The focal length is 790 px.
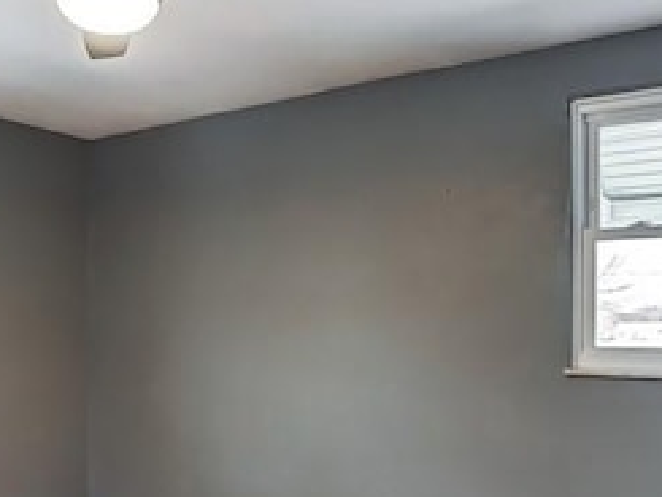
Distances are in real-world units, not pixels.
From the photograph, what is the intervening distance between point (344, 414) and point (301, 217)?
0.92 meters

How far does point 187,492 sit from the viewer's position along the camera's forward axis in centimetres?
388

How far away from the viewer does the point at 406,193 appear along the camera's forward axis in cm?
337

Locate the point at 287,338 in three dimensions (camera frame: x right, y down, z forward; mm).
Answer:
(-205, 433, 3650)

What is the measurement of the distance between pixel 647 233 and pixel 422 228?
2.87 ft

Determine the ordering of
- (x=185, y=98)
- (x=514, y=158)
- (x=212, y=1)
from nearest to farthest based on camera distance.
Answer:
(x=212, y=1) < (x=514, y=158) < (x=185, y=98)

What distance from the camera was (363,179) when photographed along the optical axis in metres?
3.50

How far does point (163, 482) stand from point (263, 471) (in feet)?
2.16

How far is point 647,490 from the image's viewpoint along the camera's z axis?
2714mm

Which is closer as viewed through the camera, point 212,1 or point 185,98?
point 212,1

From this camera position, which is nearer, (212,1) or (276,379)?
(212,1)

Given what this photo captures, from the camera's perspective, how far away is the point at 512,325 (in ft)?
10.0

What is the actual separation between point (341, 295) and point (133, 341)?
1321mm

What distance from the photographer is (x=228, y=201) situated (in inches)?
154

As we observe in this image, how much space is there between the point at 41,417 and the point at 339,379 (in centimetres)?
171

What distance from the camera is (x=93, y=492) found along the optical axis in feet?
13.9

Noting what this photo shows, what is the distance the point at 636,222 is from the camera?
290 cm

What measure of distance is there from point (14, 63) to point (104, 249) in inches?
53.0

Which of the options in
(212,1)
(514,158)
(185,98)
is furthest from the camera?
(185,98)

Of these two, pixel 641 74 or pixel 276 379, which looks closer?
pixel 641 74

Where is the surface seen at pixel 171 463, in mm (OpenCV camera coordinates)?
(-826, 1116, 3957)

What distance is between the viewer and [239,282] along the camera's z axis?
384 cm

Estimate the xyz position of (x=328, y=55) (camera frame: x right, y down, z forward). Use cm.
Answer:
(-2, -74, 317)
